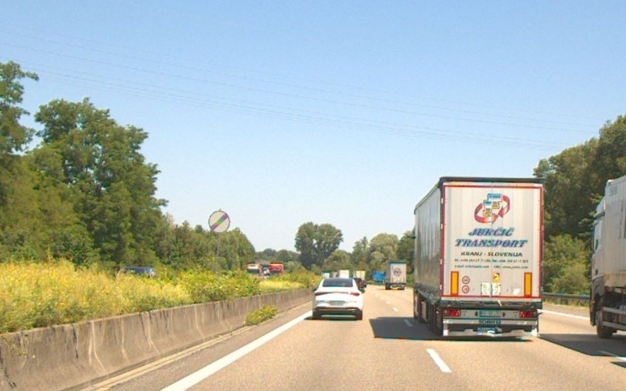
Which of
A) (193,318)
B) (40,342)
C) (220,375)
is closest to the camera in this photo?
(40,342)

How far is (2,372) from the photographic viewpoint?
41.4 feet

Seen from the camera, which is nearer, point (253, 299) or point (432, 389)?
point (432, 389)

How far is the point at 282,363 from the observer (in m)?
20.6

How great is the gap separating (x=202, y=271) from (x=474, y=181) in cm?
831

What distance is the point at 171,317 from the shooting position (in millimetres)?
23246

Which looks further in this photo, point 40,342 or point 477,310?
point 477,310

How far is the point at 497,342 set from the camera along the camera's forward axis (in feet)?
89.1

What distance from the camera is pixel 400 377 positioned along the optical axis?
1770 centimetres

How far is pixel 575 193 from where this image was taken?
26.8 metres

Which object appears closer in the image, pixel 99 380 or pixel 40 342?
pixel 40 342

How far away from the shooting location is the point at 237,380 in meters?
17.0

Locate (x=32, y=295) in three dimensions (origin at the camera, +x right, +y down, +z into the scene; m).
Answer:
(-3.64, 1.25, 15.05)

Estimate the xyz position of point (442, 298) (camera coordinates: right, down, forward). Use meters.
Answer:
(3.13, 2.36, 27.38)

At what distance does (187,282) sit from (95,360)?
12.9 meters

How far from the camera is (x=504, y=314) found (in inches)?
1062

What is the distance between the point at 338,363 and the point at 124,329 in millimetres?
3968

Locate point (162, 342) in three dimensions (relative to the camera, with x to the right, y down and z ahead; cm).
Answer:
(-284, 265, 2162)

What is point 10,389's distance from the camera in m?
12.6

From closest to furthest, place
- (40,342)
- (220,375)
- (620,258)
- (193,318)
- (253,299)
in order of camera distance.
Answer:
(40,342)
(220,375)
(193,318)
(620,258)
(253,299)

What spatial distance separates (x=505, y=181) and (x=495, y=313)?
3.02 meters

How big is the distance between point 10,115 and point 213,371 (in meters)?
64.9

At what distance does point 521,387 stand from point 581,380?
1787mm
